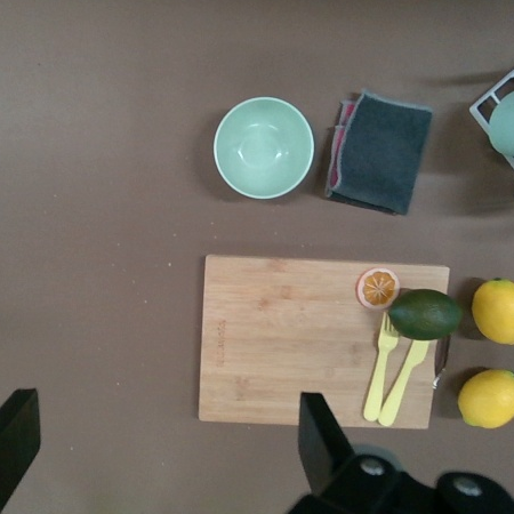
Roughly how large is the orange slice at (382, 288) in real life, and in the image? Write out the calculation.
Physical span ≈ 5.7 cm
Opposite edges: (356, 288), (399, 288)
Span in the image = 399 - 356 = 43 px
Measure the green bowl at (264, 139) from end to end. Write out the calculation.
Physical span ≈ 12.0 cm
Opposite edges: (263, 97), (263, 198)
Span in the image = 198 - 97 = 101 px
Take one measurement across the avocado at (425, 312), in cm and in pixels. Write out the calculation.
Physical span ≈ 6.2 cm
Opposite edges: (425, 289), (425, 339)
Span in the image = 339 - 289 = 50 px
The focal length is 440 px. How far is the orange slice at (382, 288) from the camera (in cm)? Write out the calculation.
Depth = focal length * physical span / span in the image = 440 * 5.7 / 43 = 58.3 cm
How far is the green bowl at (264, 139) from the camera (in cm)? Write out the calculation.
Depth = focal length * physical span / span in the image = 440 * 12.0 / 101 = 52.3 cm
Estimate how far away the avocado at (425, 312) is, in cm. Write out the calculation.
Depth = focal length * physical span / span in the image = 440 * 6.2 / 50 = 54.6 cm
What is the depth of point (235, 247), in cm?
60.1
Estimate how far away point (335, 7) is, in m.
0.556
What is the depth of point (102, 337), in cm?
62.1
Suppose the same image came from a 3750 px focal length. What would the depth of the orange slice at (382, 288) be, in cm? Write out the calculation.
Depth = focal length * physical span / span in the image = 3750 * 5.7 / 43 = 497.1 cm
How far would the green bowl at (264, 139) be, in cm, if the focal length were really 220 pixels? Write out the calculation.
Depth = focal length * physical span / span in the image = 220 * 12.0 / 101 = 26.1 cm
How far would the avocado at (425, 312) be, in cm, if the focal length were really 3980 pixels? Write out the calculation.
Depth = focal length * physical span / span in the image = 3980 * 6.2 / 50 = 493.5 cm
